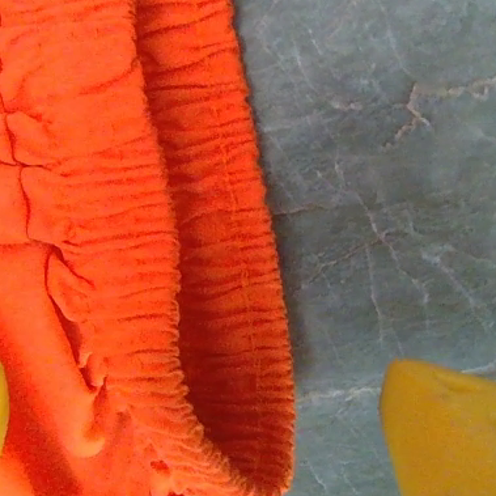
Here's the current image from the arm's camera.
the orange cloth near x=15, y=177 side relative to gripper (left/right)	Left
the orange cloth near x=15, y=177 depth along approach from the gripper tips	6cm
